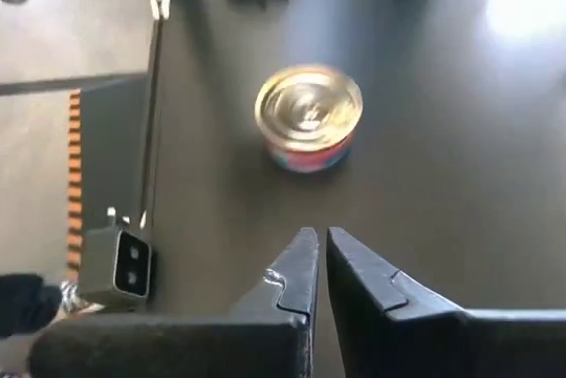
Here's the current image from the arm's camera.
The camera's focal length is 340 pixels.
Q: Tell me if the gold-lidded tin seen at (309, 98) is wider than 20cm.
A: no
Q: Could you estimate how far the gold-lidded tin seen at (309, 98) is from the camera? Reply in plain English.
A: In camera coordinates, the gold-lidded tin seen at (309, 98) has a depth of 28.4cm.
